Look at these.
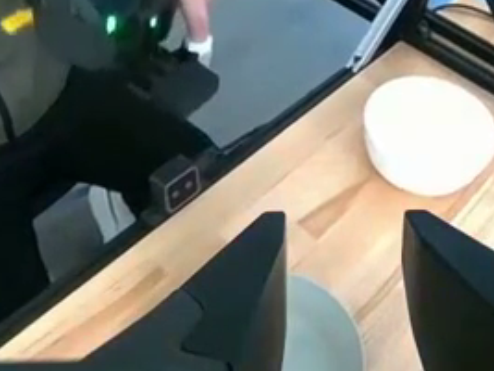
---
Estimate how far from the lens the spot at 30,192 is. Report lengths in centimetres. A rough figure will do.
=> 92cm
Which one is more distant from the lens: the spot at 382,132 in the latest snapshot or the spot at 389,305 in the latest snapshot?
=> The spot at 382,132 in the latest snapshot
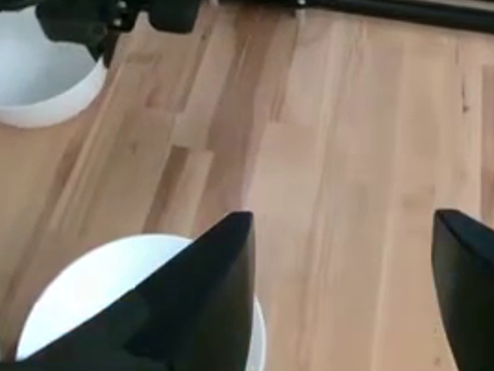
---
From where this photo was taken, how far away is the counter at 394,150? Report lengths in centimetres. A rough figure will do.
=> 60cm
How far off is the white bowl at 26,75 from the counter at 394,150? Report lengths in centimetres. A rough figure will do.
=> 40cm
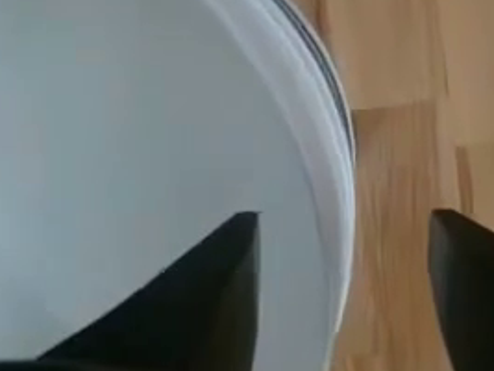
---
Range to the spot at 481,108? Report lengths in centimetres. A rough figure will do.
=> 24cm
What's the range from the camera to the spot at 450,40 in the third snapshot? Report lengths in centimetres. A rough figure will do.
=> 23cm
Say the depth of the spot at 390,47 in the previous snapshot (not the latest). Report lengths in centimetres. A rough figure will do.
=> 67cm
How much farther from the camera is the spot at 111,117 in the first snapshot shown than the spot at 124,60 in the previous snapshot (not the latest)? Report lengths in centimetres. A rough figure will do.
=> 26cm
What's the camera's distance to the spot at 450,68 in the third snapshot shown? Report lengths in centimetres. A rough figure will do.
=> 23cm
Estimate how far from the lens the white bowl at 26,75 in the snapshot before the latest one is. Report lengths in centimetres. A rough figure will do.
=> 66cm
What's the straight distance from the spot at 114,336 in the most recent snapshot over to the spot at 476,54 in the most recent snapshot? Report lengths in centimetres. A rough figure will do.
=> 21cm
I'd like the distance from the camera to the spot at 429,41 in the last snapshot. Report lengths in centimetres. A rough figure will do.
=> 23cm
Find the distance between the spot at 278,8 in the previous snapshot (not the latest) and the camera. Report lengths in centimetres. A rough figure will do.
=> 70cm
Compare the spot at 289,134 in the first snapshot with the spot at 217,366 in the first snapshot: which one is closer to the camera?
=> The spot at 217,366 in the first snapshot
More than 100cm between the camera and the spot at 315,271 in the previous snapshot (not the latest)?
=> No
